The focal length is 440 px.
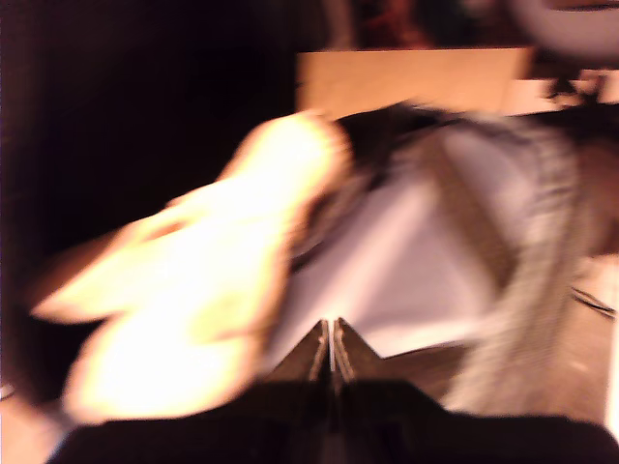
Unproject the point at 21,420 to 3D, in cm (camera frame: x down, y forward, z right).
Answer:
(20.3, 48.4, -32.6)

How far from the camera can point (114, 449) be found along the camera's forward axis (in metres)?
0.054

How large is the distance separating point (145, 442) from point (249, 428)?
0.013m

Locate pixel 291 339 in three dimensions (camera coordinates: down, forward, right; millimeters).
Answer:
(64, 275, -15)

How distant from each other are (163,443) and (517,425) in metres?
0.045

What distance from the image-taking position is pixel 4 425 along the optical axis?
19.12 inches

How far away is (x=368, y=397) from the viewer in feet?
0.282

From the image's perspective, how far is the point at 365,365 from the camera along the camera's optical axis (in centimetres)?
9.9

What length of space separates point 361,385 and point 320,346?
2.2 cm

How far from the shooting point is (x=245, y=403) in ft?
0.277

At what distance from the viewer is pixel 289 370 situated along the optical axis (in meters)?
0.098

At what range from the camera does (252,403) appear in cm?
8.4

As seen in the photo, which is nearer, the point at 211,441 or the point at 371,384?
the point at 211,441

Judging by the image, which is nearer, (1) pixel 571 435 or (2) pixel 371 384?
(1) pixel 571 435

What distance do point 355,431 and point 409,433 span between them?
0.042 metres

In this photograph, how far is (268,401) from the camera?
0.085 meters
